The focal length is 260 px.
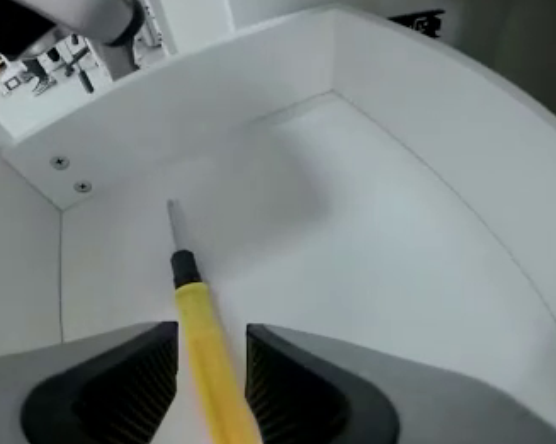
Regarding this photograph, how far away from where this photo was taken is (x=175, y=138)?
19.3cm

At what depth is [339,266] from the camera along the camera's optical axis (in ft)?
0.52

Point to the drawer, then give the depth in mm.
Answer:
(420,247), 160 mm

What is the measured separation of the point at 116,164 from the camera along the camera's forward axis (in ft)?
0.58

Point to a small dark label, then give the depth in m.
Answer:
[415, 26], 0.259 m

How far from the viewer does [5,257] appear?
10.5cm

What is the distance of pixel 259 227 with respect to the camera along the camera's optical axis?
17.4 cm

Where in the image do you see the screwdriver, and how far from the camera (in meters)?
(196,312), 0.136 meters

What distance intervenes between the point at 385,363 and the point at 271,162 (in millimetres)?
159

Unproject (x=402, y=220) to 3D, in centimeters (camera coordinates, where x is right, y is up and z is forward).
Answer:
(8.2, 0.0, 17.0)

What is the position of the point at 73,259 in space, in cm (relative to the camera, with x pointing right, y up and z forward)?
(-15.7, -3.3, 15.9)

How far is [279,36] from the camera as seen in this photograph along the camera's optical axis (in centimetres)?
17.6

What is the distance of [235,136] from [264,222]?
0.289 ft

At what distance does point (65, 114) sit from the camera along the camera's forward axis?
12.8 cm

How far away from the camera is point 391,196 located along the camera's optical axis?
0.18 m

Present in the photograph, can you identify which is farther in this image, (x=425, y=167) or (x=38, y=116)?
(x=38, y=116)

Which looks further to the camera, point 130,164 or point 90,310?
point 130,164

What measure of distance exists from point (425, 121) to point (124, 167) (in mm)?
231

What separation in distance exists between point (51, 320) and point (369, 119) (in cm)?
30.0

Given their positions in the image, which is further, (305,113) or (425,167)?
(305,113)
